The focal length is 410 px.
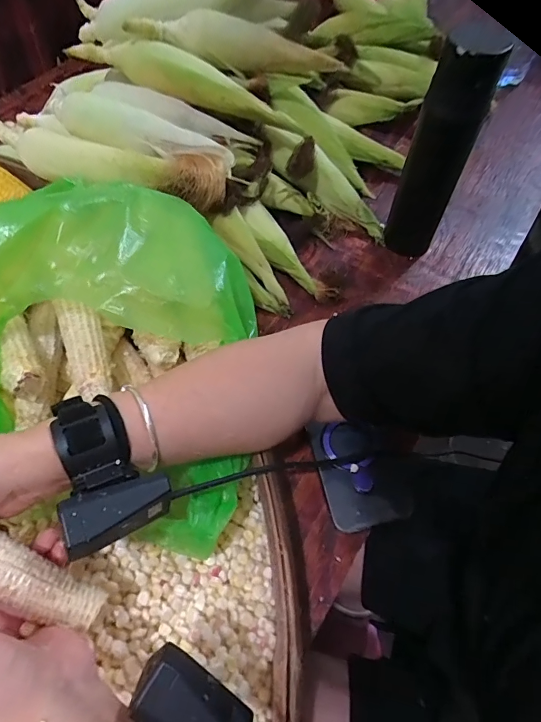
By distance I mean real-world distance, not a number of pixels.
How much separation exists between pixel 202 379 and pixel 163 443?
5.4 cm

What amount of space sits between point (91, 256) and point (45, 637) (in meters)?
0.26

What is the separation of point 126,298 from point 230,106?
1.130ft

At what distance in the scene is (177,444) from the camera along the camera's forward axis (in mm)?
302

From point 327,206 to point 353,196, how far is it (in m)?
0.04

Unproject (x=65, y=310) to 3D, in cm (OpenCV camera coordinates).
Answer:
(-17.5, -4.3, 35.3)

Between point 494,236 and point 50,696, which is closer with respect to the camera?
point 50,696

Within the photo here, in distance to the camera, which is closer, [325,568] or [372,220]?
[325,568]

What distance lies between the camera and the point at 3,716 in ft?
0.65

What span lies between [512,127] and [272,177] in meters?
0.49

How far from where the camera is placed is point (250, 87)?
0.56 meters

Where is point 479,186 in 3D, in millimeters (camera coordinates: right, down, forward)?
(329, -276, 654)

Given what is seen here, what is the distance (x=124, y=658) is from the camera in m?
0.32

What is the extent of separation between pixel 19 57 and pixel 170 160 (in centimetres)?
62.0

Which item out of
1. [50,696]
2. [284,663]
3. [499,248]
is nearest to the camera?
[50,696]

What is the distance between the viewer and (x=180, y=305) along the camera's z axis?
1.063ft

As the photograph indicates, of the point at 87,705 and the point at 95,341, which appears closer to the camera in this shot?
the point at 87,705

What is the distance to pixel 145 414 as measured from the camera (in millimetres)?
287

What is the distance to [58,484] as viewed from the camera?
274mm

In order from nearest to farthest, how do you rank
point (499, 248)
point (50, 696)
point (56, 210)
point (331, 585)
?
point (50, 696) < point (56, 210) < point (331, 585) < point (499, 248)

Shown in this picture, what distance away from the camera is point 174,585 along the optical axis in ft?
1.10

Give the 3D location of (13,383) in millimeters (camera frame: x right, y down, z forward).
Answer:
(-202, 18, 326)

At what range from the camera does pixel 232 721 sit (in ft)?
0.74
